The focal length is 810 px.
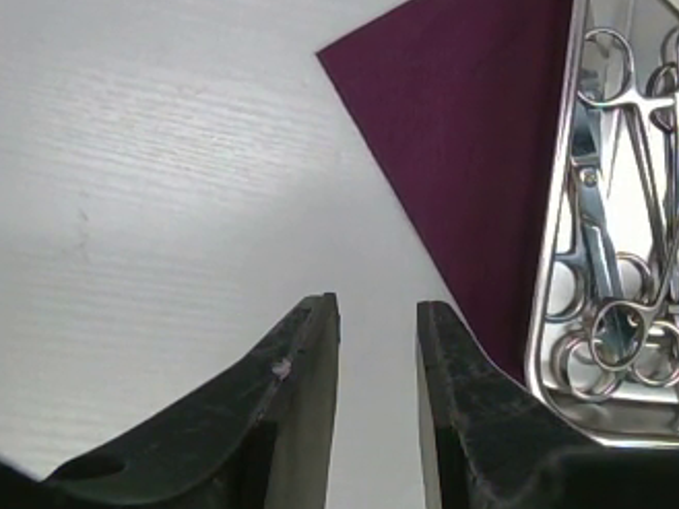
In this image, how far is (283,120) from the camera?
1.021ft

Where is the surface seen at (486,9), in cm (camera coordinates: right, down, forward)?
(5.8, -9.7, 31.1)

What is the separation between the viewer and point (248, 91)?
1.017 feet

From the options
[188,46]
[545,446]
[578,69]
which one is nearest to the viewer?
[545,446]

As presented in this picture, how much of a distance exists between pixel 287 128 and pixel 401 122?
0.044 meters

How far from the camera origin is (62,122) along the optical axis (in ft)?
1.009

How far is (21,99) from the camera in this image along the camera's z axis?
0.306 m

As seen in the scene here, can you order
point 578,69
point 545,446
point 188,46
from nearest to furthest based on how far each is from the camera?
point 545,446
point 578,69
point 188,46

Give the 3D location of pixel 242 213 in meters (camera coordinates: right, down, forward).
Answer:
(-0.037, -0.016, 0.313)

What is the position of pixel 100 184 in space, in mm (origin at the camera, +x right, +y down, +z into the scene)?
(-89, -27, 310)

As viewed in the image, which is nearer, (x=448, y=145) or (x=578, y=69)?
(x=578, y=69)

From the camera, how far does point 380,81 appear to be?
311mm

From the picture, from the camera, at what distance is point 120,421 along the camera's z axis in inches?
12.45

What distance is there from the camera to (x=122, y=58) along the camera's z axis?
0.307 m

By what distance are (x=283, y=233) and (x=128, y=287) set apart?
6.1cm

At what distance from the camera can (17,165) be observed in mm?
308

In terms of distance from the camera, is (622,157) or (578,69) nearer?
(578,69)

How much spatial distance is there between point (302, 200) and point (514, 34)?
0.107 meters

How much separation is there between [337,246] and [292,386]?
209 millimetres

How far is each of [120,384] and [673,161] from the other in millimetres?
234

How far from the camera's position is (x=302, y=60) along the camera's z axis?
0.310 meters

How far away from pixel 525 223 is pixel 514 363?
56 mm

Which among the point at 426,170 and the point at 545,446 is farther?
the point at 426,170
